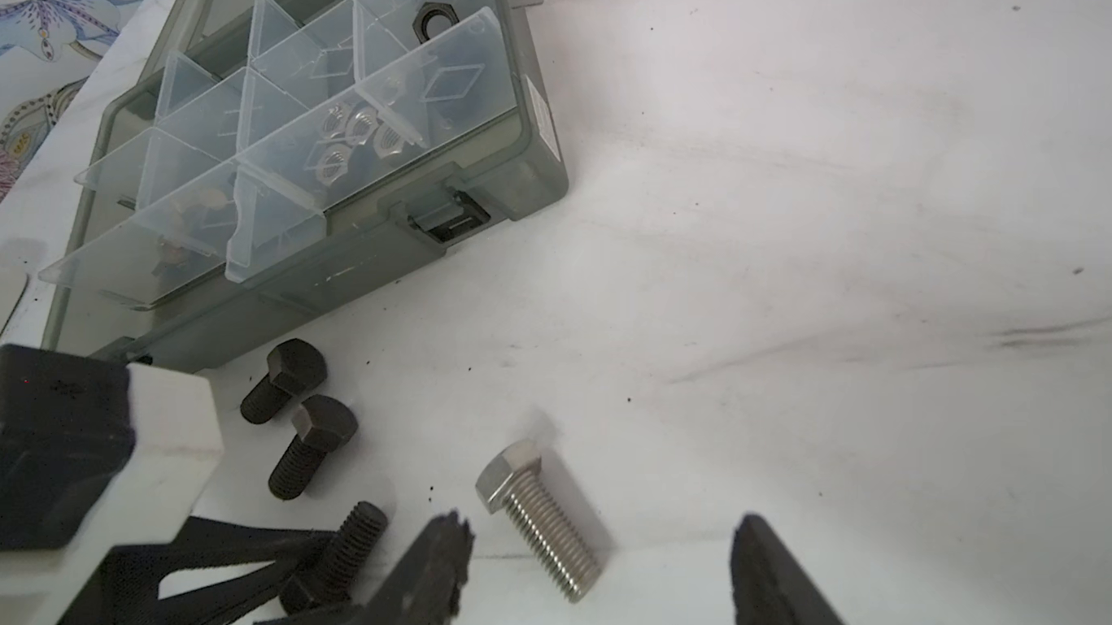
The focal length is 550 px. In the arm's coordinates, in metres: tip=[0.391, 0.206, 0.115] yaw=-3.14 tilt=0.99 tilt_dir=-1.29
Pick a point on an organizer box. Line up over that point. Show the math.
Organizer box: pixel (531, 144)
Spot straight below the gripper: (702, 536)
Gap right in the picture ~ -0.046 m
Gap up in the picture ~ 0.128 m
Picture right, in the arm's axes = (cos(yaw), sin(yaw)) = (cos(-3.14), sin(-3.14)) = (-1.000, -0.002)
Picture up, in the arm's axes = (-sin(yaw), cos(yaw)) = (0.002, -1.000)
Move = gap right * picture right + gap up * picture up = -0.046 * (-1.000, -0.002) + 0.128 * (0.002, -1.000) = (0.046, -0.128) m
Goal = tip + move = (0.391, 0.206) + (0.046, -0.128) = (0.437, 0.078) m
Length of the move = sqrt(0.046**2 + (-0.128)**2) = 0.136 m
Lined up already (within 0.02 m)? 0.136 >= 0.02, so no
